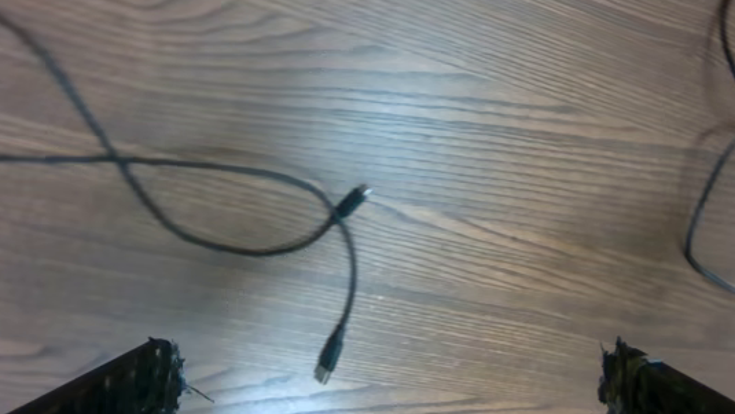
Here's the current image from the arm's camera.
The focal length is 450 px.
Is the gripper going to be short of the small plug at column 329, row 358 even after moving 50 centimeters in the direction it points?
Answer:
no
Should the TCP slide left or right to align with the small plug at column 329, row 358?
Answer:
left
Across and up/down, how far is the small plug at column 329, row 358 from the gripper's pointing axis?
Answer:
left by 5.8 centimeters, down by 20.6 centimeters
